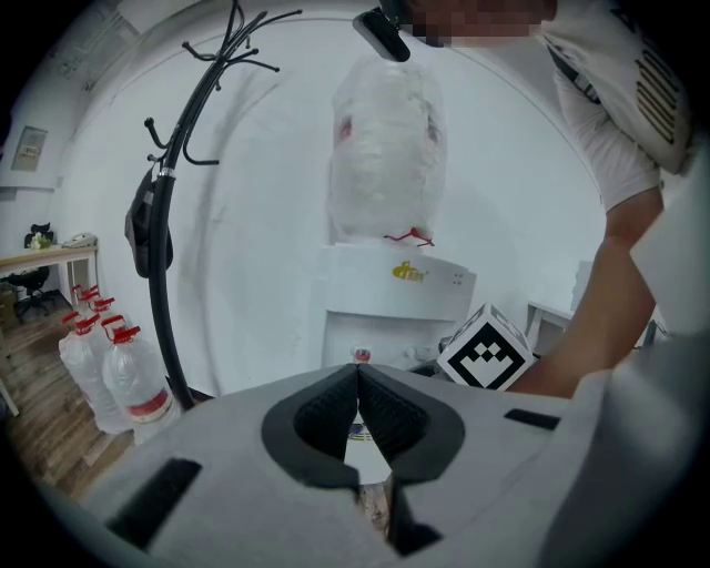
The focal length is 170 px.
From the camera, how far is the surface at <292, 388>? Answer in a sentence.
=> The surface at <292, 388> sits about 7 cm away.
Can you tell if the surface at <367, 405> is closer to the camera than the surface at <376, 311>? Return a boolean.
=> True
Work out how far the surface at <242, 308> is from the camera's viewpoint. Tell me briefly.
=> Depth: 53 cm.
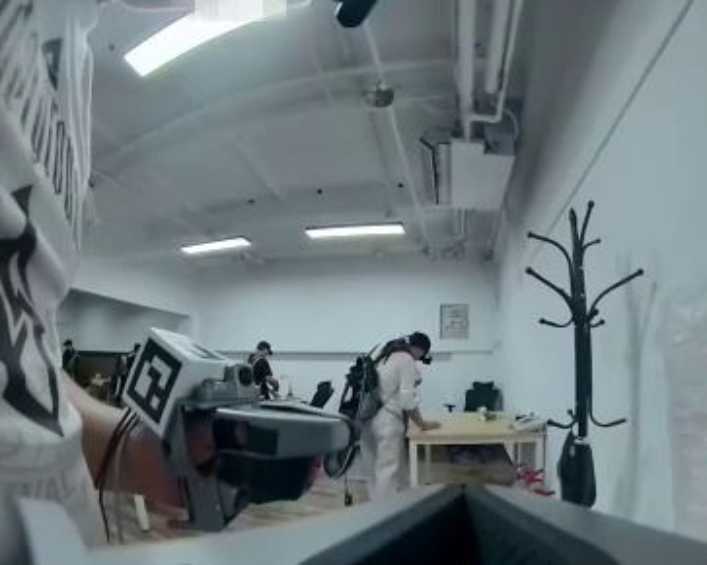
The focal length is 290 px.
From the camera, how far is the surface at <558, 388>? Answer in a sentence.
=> The surface at <558, 388> sits about 147 cm away.
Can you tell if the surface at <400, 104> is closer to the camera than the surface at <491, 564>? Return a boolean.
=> False
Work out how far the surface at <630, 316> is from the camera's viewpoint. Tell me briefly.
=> Depth: 71 cm.
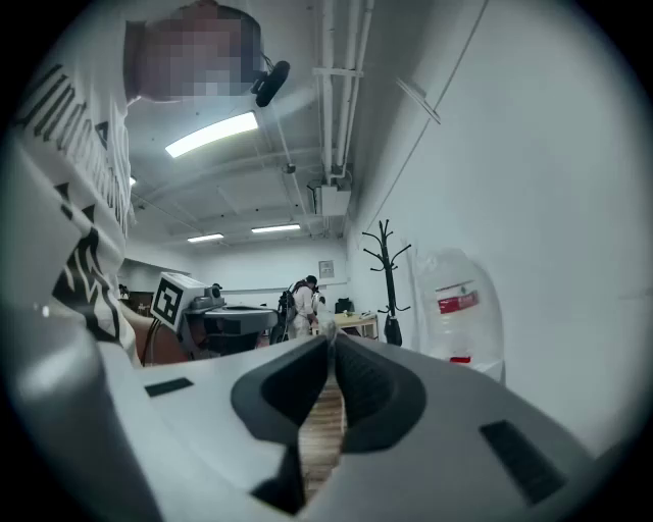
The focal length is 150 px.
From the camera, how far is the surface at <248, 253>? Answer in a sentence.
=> The surface at <248, 253> sits about 505 cm away.
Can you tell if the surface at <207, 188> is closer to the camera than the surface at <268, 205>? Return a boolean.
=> True
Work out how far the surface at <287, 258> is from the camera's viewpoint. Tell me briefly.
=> Depth: 510 cm.
